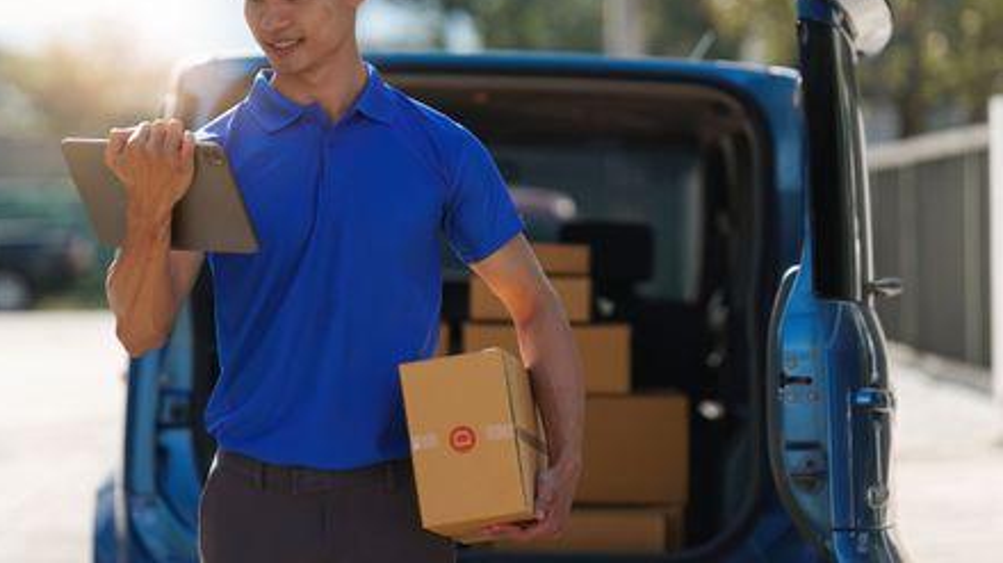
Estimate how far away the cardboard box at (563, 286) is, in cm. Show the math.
Edge pixels: (468, 299), (591, 299)
True size ≈ 31.1 cm
Size in pixels = 591 - 468 = 123 px
Focal length ≈ 3190 px
Distance = focal length * true size / size in pixels = 3190 * 31.1 / 123 = 806.6 cm
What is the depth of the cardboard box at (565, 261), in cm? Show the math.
Edge pixels: (534, 253), (591, 254)
True size ≈ 14.3 cm
Size in pixels = sqrt((591 - 534)^2 + (254 - 253)^2) = 57 px
Distance = focal length * true size / size in pixels = 3190 * 14.3 / 57 = 800.3 cm
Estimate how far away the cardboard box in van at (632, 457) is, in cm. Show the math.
Edge pixels: (583, 449), (689, 449)
True size ≈ 26.6 cm
Size in pixels = 689 - 583 = 106 px
Distance = focal length * true size / size in pixels = 3190 * 26.6 / 106 = 800.5 cm
